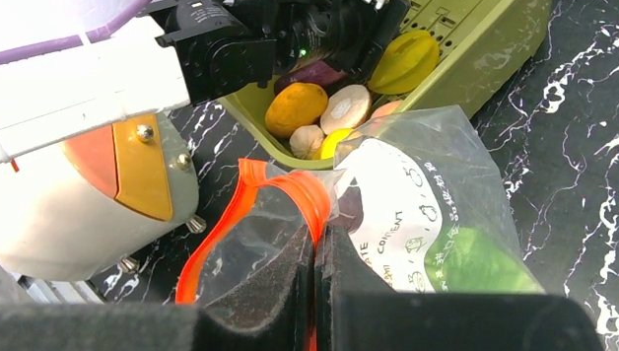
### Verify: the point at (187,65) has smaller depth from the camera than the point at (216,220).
Yes.

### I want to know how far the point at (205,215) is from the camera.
Around 638 mm.

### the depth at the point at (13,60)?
Around 280 mm.

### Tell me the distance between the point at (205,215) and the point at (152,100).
Around 349 mm.

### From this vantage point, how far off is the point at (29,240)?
Around 482 mm.

